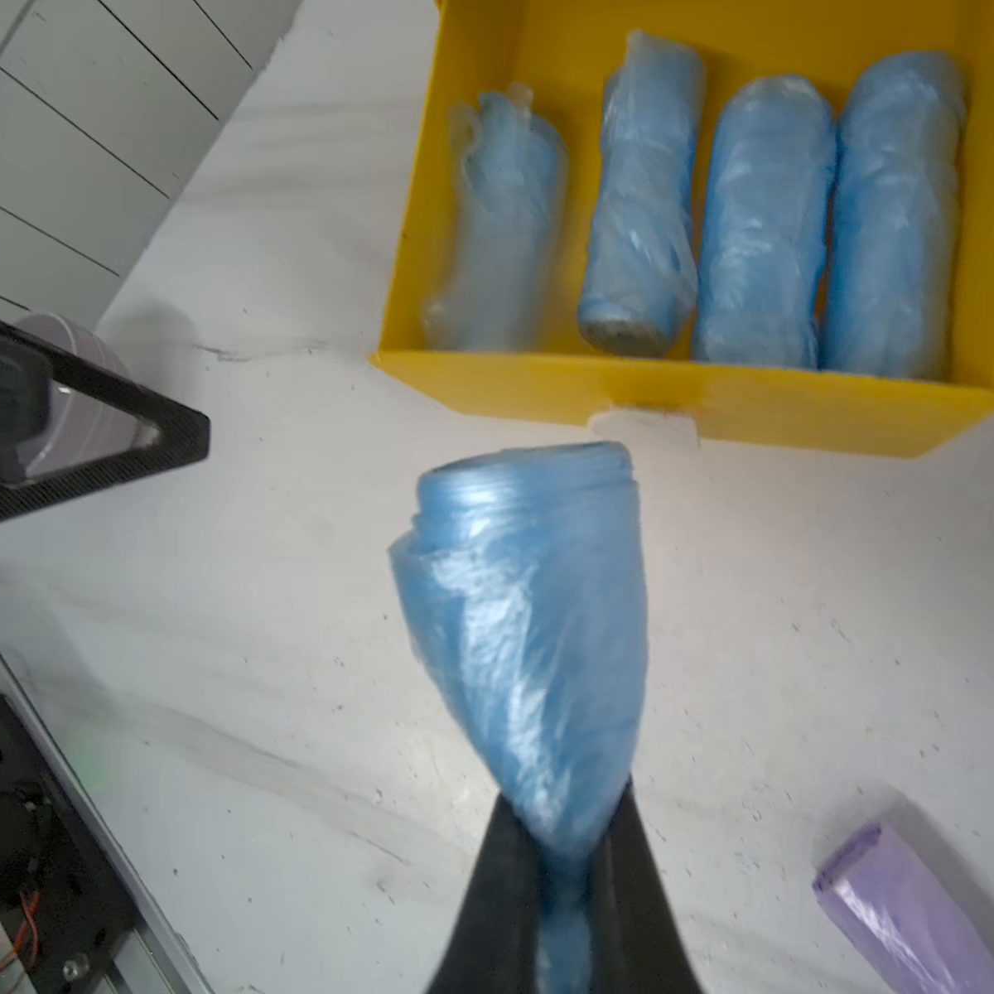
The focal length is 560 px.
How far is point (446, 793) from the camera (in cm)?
28.6
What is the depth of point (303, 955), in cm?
28.9
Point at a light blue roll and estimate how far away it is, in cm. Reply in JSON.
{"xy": [774, 156], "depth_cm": 18.9}
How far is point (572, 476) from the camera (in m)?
0.082
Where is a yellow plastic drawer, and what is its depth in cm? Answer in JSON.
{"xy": [552, 46], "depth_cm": 25.1}
